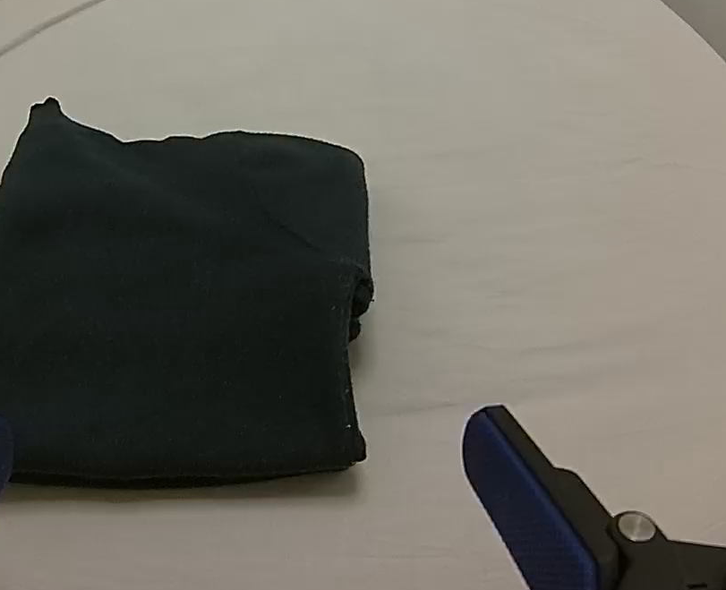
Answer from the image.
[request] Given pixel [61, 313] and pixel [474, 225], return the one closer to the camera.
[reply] Should be pixel [61, 313].
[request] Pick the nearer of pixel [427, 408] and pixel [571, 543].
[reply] Pixel [571, 543] is closer.
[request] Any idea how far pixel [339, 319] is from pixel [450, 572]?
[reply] It comes to 0.133 metres.
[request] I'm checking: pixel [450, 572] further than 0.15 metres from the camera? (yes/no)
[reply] Yes.
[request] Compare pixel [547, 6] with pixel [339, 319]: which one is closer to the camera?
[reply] Should be pixel [339, 319].
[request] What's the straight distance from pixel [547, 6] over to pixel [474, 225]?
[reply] About 0.407 metres.
